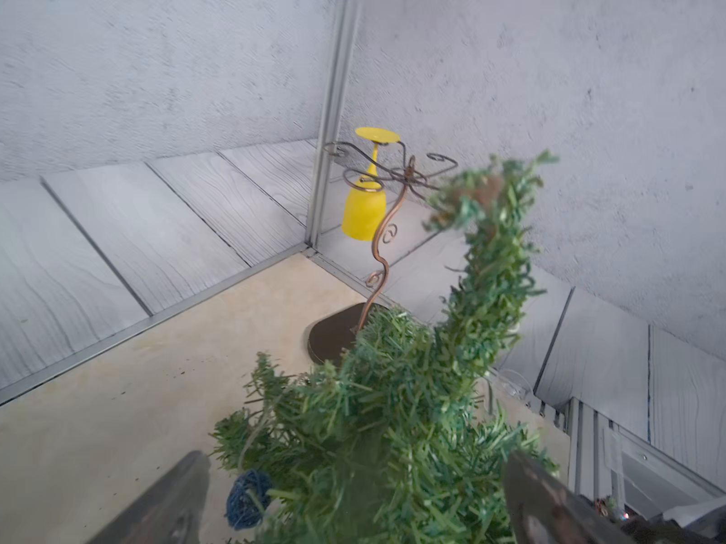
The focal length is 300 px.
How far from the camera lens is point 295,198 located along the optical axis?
0.743 metres

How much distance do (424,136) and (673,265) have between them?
1.502 ft

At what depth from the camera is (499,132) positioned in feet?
1.855

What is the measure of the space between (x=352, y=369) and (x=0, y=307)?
49.0cm

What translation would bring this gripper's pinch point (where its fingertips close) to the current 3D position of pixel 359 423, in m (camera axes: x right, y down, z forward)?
(0.003, 0.014, 0.053)

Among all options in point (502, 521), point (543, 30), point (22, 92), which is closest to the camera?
point (502, 521)

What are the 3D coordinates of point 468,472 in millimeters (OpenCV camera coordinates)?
(50, 90, 144)

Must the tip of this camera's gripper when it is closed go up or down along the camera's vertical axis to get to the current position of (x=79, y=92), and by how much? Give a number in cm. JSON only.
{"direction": "up", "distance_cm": 25.0}

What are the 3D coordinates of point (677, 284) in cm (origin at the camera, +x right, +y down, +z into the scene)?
(50.0, 2.0, 51.2)

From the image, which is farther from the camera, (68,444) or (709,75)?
(709,75)

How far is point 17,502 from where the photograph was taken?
0.299m

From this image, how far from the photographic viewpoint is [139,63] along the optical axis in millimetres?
381

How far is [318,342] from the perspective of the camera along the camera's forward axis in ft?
1.835

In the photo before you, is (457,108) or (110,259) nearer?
(110,259)

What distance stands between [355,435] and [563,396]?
716mm

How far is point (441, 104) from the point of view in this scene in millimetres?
598

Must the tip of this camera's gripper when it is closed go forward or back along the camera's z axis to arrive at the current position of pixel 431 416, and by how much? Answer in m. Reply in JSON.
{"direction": "forward", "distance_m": 0.036}

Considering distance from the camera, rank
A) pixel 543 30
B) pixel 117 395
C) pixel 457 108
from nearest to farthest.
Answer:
pixel 117 395
pixel 543 30
pixel 457 108

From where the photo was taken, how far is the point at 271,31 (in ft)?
1.669

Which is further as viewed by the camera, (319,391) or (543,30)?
(543,30)

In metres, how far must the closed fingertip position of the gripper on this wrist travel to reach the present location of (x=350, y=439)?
0.057

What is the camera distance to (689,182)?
0.462 meters

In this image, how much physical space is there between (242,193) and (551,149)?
56.1cm

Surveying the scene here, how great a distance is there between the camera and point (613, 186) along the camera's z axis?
0.509 metres

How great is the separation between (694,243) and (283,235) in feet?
2.473

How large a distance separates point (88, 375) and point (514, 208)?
57.3 centimetres

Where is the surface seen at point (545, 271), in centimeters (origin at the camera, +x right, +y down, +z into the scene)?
(35.1, 0.0, 61.0)
